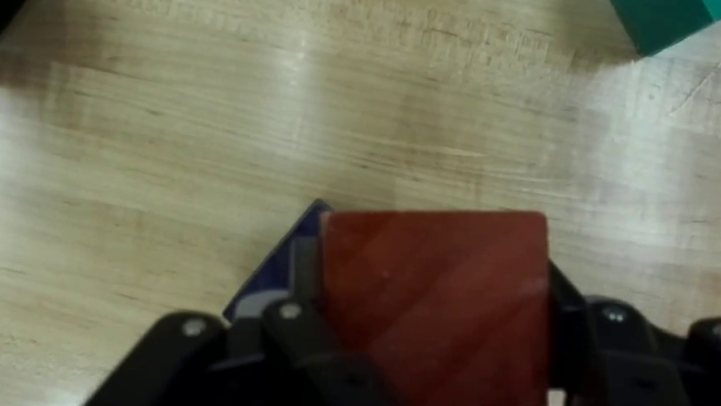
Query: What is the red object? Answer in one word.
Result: Block
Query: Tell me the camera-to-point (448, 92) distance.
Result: About 25.2 centimetres from the camera.
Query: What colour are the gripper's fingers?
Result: The gripper's fingers are black.
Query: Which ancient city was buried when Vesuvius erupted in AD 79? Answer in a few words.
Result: Pompeii, in Roman Italy
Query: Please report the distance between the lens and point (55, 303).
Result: Somewhere near 24.8 centimetres.
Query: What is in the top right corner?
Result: It is a green block, partly out of view.
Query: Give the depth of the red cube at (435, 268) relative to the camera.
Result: It's 13.2 centimetres away.
